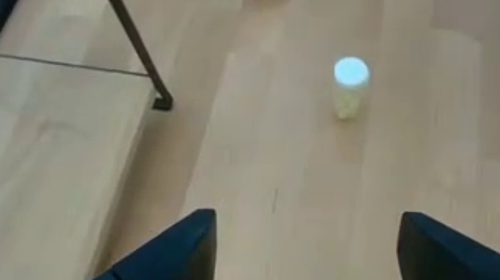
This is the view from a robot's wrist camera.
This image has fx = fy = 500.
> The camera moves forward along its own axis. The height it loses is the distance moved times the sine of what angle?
63 deg.
